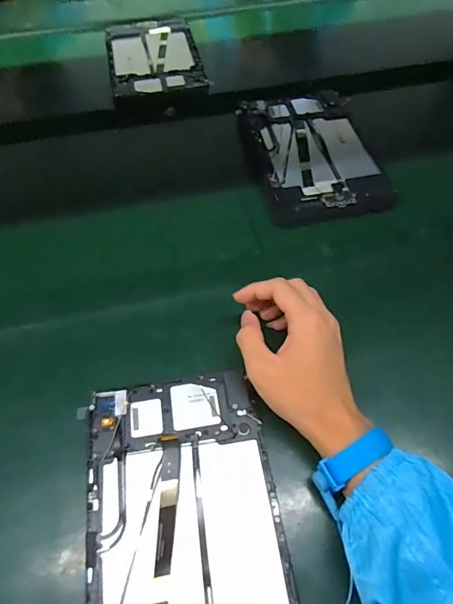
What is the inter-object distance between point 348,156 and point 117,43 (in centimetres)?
48.9

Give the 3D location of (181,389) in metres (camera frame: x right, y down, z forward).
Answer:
(-0.042, 0.082, 0.396)

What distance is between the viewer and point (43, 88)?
1.103 m

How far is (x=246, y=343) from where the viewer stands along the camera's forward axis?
1.218 feet

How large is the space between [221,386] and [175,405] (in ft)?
0.149

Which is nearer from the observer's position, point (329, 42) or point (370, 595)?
point (370, 595)

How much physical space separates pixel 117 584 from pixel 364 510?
189mm

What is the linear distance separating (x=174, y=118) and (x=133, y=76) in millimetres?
112

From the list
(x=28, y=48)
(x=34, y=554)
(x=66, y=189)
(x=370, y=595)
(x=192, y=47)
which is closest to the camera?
(x=370, y=595)

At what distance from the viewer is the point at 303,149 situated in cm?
57.6

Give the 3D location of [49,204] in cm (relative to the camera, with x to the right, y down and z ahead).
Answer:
(-27.2, -15.0, 63.8)

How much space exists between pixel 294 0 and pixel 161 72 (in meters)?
0.527

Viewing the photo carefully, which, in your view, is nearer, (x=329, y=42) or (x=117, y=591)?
(x=117, y=591)

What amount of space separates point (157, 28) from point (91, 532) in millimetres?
822

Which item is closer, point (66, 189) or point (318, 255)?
point (318, 255)

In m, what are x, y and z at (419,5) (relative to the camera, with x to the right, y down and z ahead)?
(0.469, -0.721, 1.013)

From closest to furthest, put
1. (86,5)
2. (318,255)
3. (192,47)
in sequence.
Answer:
(318,255) < (192,47) < (86,5)

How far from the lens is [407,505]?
0.966ft

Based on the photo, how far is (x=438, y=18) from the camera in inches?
40.39

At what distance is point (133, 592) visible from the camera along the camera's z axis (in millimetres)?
314

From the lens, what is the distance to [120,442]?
366mm

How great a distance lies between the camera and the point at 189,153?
661 millimetres

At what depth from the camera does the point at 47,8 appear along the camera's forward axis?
0.886 metres
